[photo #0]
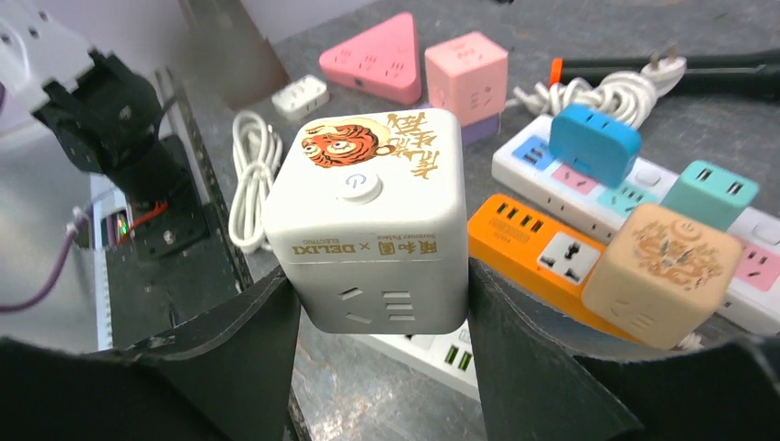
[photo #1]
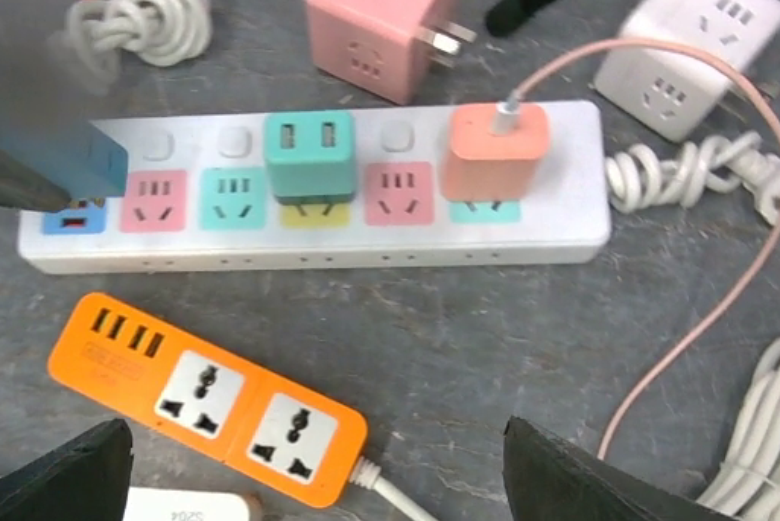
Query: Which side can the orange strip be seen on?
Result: left
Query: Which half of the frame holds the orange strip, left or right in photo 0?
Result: right
